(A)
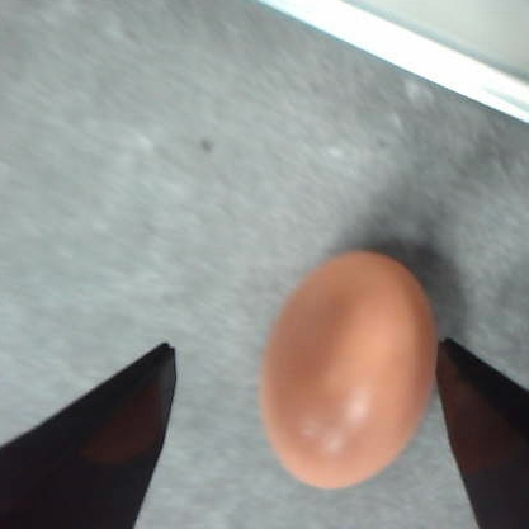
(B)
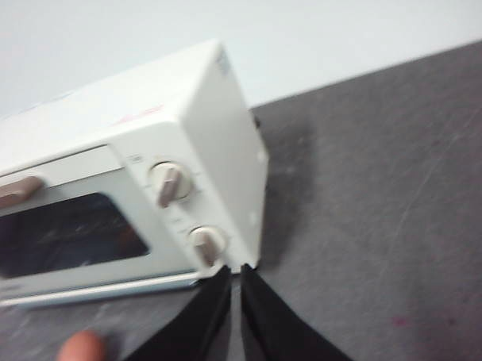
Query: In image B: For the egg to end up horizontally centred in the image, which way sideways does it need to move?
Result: right
